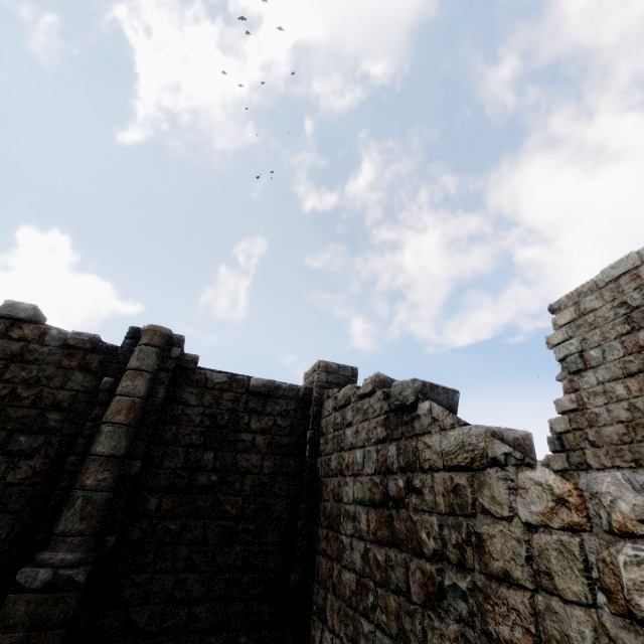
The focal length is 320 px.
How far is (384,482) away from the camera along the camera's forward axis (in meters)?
5.07

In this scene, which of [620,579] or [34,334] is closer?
[620,579]

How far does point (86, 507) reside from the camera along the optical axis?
236 inches

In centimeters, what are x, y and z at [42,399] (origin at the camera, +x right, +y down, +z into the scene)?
(-606, 169, 698)

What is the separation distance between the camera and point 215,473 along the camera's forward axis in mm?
7531

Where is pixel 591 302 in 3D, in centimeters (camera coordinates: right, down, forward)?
(637, -46, 762)

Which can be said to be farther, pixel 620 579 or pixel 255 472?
pixel 255 472

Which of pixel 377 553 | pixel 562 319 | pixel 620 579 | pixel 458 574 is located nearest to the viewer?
pixel 620 579

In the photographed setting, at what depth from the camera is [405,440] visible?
15.9 feet

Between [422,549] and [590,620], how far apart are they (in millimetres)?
1908

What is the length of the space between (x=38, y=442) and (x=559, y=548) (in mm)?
8797

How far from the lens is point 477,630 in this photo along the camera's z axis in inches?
121

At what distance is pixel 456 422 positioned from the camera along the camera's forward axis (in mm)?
4004

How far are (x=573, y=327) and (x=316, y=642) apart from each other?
8743 mm

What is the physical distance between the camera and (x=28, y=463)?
6.46 m

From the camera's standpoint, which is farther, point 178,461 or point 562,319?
point 562,319

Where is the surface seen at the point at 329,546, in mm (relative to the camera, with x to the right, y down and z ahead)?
(147, 4379, 6270)

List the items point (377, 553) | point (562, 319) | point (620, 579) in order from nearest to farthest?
point (620, 579) < point (377, 553) < point (562, 319)

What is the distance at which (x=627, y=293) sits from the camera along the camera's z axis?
6.87 metres

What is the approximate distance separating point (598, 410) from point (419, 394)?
5179 millimetres

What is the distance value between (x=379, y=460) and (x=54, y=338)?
7803 mm

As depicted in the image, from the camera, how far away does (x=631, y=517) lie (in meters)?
2.33

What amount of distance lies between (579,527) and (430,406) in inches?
83.1
